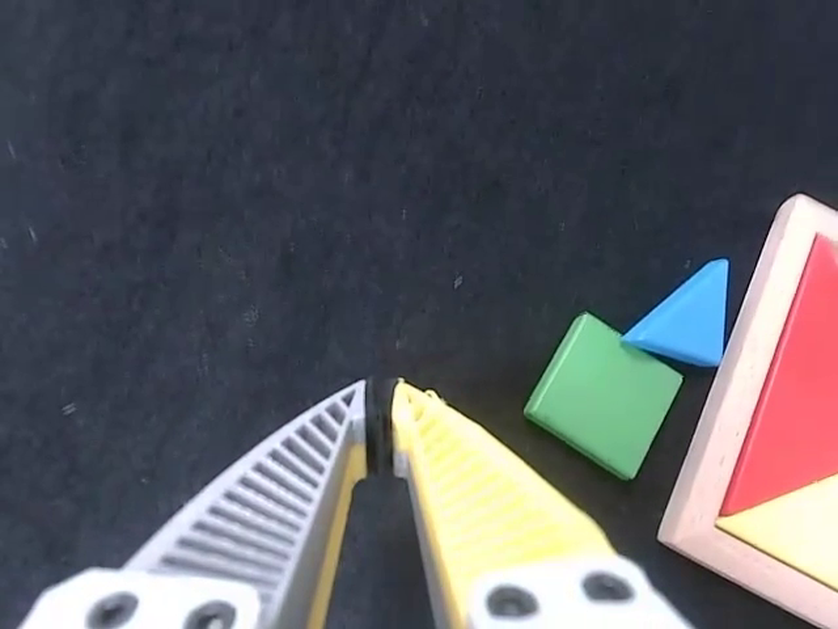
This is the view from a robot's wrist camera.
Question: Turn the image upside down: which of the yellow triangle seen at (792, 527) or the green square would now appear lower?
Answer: the green square

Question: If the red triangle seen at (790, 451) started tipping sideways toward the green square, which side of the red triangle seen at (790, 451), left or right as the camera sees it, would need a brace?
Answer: left

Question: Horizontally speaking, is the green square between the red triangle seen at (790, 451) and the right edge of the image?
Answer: no

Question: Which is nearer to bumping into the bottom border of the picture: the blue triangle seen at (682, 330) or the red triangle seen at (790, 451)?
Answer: the red triangle

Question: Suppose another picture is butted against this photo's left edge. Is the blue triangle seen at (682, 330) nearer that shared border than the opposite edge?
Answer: no

